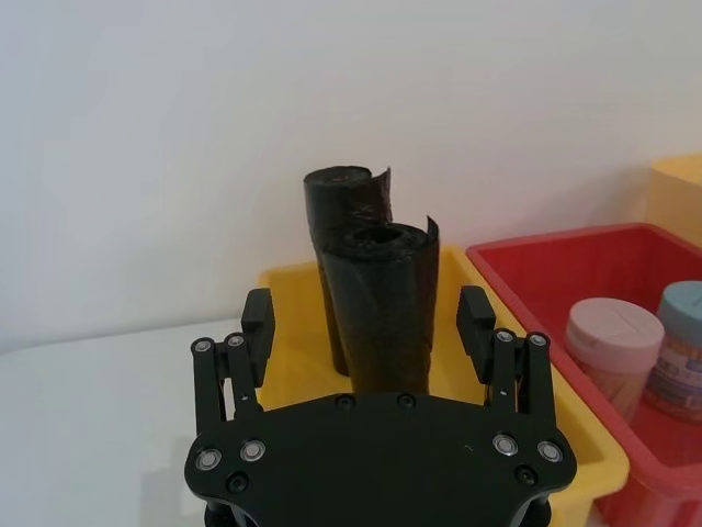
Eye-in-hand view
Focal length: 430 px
In this image, the depth of the spot at pixel x=631, y=485 is roughly 22.1 cm.
As the crow flies, the spot at pixel x=524, y=273 to the spot at pixel x=257, y=260 is 26.1 cm.
Between the spot at pixel x=408, y=495 and the spot at pixel x=279, y=21, the one that comes first in depth is the spot at pixel x=408, y=495.
From the lens, the spot at pixel x=257, y=260 is about 40.9 cm away.
